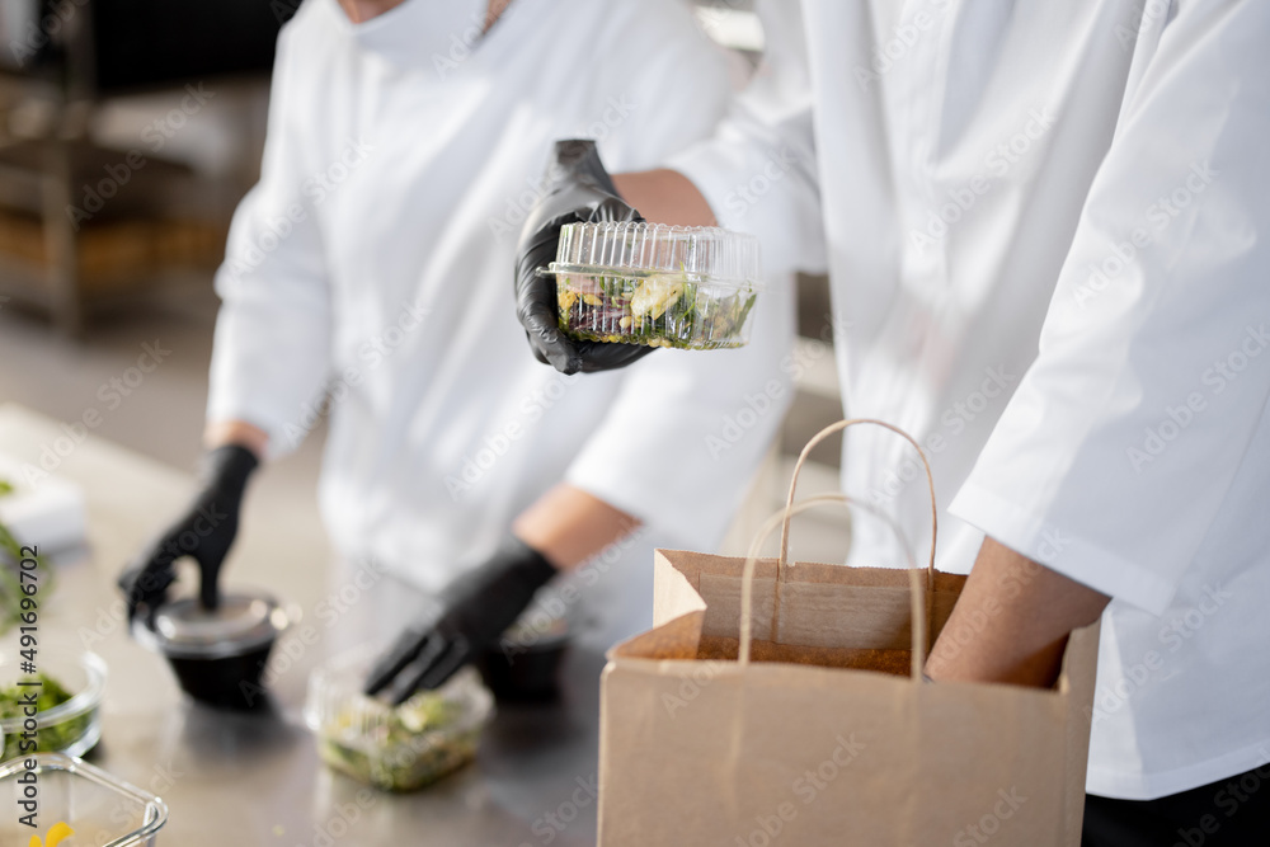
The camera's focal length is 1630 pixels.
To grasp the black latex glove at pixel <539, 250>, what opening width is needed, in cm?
9 centimetres

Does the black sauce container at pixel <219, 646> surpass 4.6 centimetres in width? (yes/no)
Yes

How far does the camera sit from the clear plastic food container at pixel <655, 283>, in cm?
105 centimetres

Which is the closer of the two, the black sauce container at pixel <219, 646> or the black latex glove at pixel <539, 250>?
The black latex glove

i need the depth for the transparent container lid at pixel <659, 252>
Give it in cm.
106 centimetres

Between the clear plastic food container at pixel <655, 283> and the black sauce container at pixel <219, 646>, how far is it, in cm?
51 centimetres

